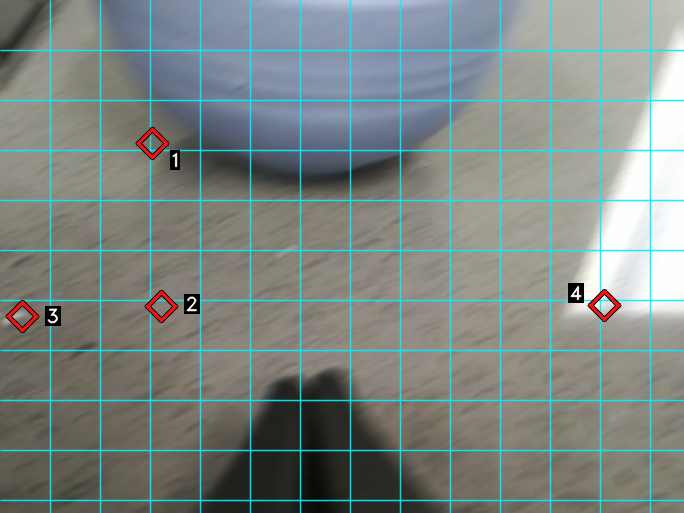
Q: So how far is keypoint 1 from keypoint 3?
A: ~9.6 centimetres
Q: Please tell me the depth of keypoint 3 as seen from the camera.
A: ~17.5 centimetres
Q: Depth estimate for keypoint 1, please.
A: ~25.0 centimetres
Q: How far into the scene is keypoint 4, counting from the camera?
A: ~20.0 centimetres
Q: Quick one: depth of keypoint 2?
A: ~18.2 centimetres
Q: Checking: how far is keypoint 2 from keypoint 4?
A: ~12.5 centimetres
